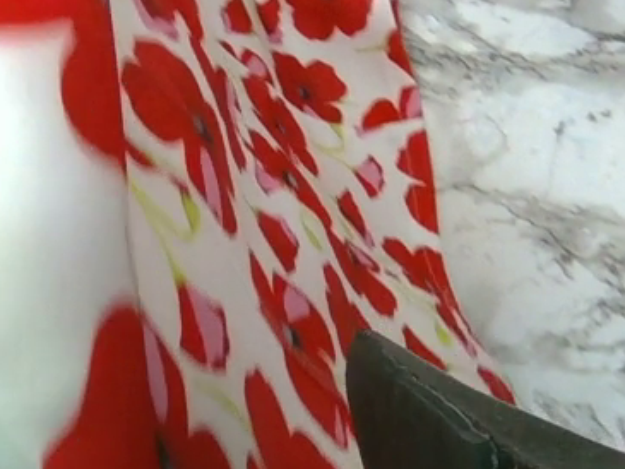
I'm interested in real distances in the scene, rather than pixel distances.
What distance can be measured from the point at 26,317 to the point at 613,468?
64 mm

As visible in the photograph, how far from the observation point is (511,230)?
45.3cm

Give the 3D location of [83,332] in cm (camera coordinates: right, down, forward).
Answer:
(-2.6, 1.1, 8.0)

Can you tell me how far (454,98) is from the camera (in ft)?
1.54

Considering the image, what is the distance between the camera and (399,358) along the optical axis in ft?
0.41

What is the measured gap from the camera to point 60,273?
0.08 metres

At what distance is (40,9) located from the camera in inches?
3.14

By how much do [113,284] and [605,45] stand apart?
0.42 meters

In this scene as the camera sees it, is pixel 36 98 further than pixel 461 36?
No

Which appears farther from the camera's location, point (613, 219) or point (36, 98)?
point (613, 219)

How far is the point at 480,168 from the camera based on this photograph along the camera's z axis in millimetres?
461

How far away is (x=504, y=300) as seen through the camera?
0.45 meters

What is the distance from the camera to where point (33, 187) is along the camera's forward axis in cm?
7.8

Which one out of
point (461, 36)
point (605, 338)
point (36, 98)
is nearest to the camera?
point (36, 98)

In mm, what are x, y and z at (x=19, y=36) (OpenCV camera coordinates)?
(-32, -22, 78)

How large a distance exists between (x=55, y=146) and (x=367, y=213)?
1.129ft

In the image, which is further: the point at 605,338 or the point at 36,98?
the point at 605,338

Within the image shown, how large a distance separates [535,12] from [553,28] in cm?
1.4

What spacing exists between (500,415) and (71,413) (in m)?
0.06

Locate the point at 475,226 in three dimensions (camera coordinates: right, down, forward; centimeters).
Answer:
(9.1, -0.4, 45.8)

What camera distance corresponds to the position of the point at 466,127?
46.5 centimetres

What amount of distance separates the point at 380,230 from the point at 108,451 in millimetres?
342

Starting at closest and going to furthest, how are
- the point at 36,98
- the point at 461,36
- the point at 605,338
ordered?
the point at 36,98 < the point at 605,338 < the point at 461,36
